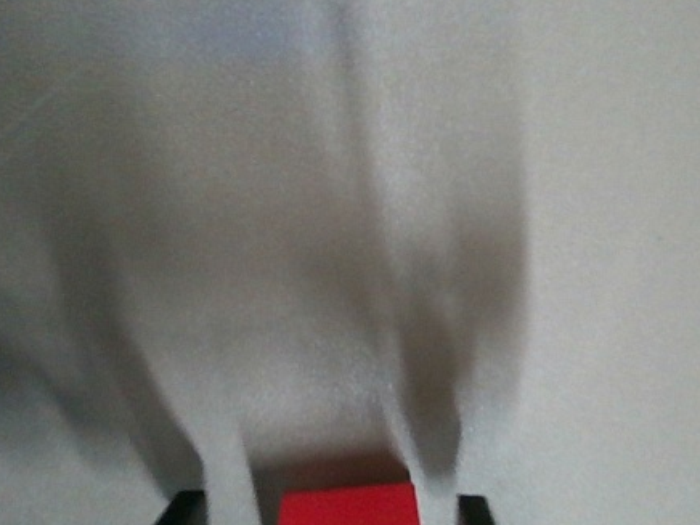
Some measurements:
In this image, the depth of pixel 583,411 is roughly 157 mm.
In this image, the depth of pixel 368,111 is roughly 132 mm.
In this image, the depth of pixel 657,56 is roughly 131 mm.
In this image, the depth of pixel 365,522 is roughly 140 mm.
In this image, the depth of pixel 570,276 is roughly 146 mm.
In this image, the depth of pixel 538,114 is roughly 134 mm.
